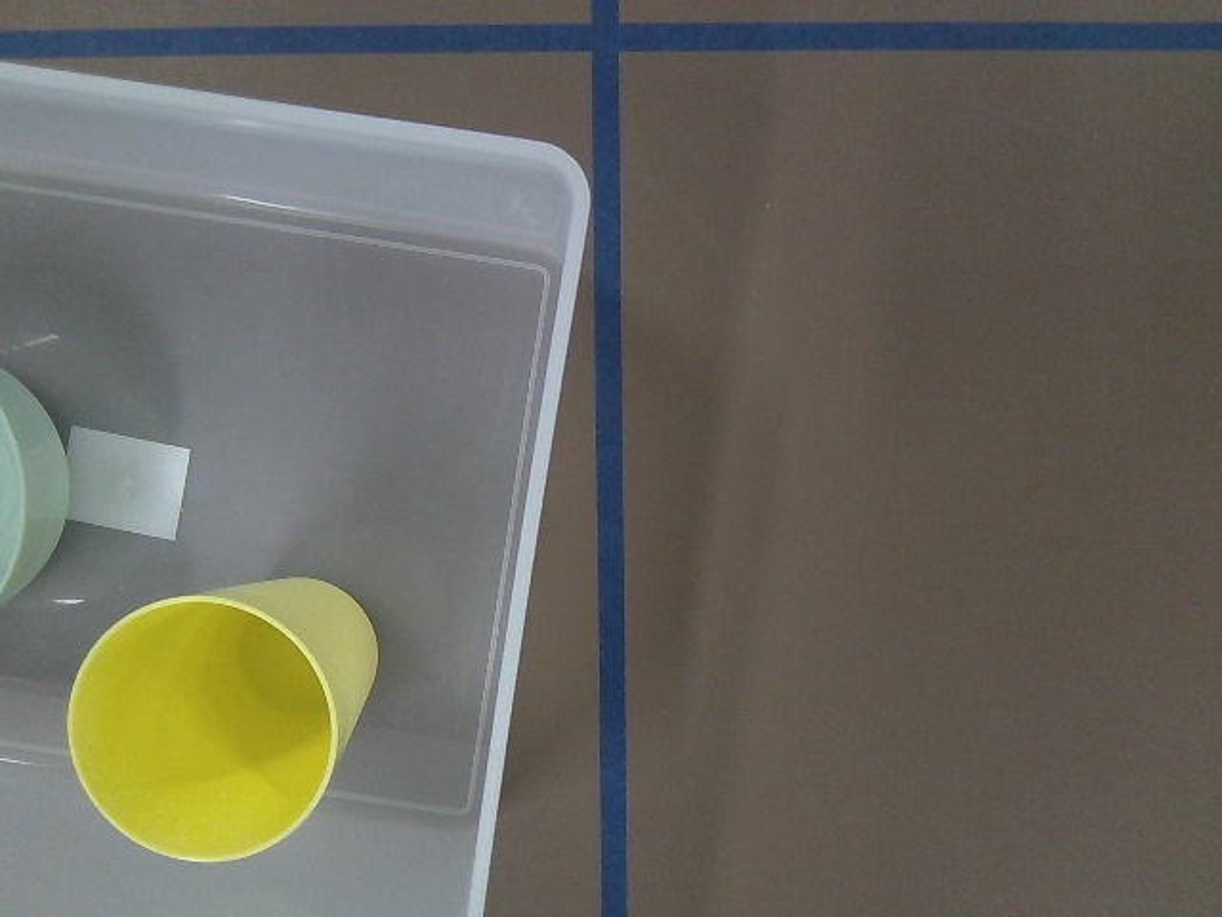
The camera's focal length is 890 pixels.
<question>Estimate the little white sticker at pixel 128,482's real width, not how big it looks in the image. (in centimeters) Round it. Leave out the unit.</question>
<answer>4</answer>
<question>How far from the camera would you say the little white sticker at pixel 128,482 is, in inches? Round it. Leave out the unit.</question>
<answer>13</answer>
